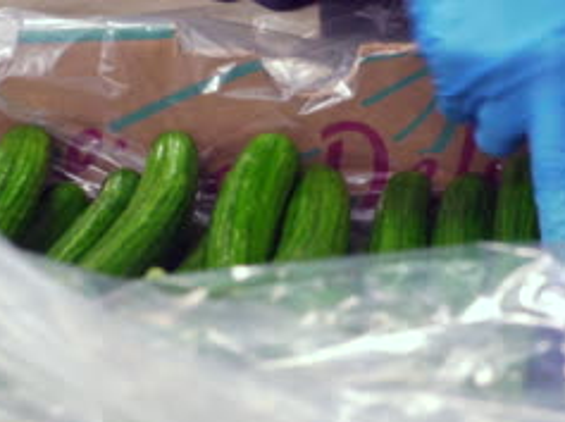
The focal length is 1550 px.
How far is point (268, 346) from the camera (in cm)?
58.9
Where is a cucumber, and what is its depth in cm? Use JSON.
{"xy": [148, 211], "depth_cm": 78.9}
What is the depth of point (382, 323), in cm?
60.1
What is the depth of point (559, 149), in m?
0.722
